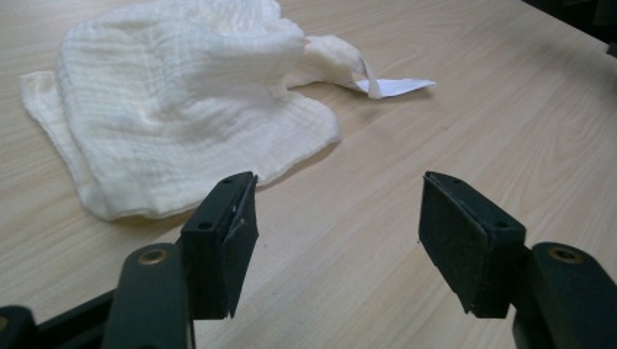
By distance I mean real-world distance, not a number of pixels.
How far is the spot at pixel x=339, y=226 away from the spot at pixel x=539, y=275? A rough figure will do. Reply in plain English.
The segment joining the spot at pixel x=339, y=226 and the spot at pixel x=539, y=275 has a length of 124 millimetres.
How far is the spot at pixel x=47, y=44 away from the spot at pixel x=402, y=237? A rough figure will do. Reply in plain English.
The segment joining the spot at pixel x=47, y=44 and the spot at pixel x=402, y=237 has a length of 277 millimetres.
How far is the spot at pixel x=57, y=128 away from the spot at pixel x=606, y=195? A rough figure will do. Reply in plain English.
The segment joining the spot at pixel x=57, y=128 and the spot at pixel x=606, y=195 has a length of 380 millimetres.
